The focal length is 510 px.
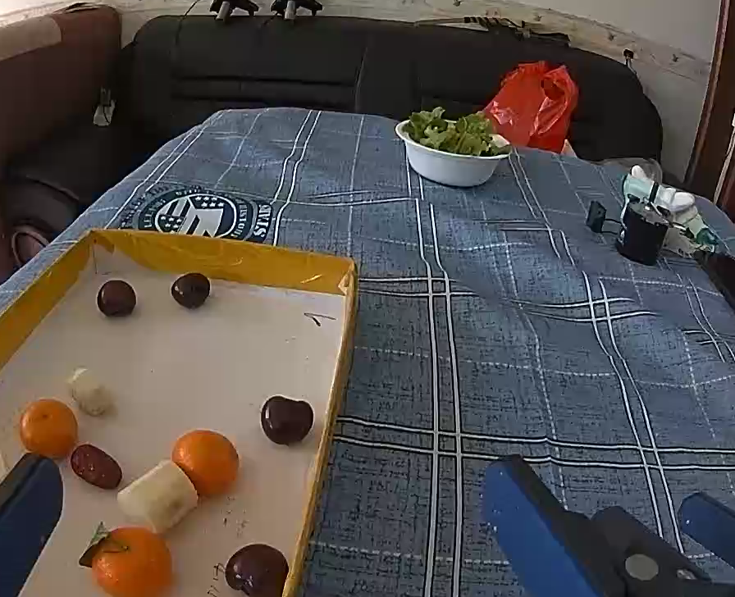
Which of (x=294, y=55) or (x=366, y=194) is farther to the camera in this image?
(x=294, y=55)

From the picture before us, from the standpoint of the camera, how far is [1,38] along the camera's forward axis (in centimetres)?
99.8

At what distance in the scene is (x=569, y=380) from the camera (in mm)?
357

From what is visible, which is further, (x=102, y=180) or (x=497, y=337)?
(x=102, y=180)

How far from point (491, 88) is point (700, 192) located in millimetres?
848

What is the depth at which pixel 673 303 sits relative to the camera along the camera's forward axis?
457mm

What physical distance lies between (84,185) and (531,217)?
115.9 centimetres

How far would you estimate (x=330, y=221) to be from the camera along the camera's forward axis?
19.67 inches

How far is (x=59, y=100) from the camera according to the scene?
1299 mm

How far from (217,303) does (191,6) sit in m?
1.653

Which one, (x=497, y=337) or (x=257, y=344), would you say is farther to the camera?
(x=497, y=337)

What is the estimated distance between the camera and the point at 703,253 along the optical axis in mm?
543

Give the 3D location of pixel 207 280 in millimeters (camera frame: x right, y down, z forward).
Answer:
(-120, -14, 369)

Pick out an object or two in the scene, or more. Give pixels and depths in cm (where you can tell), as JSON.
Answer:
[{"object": "orange bag", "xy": [535, 104], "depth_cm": 111.3}, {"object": "yellow-rimmed tray", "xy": [326, 407]}, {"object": "black cup", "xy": [643, 233], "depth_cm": 50.3}, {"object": "red date", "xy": [96, 467], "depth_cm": 22.6}]

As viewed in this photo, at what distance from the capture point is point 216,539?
0.222m

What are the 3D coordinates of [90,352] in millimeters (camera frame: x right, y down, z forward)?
(-190, 37, 310)

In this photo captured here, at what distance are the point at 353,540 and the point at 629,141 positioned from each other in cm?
164.6

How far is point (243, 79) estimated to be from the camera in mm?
1463
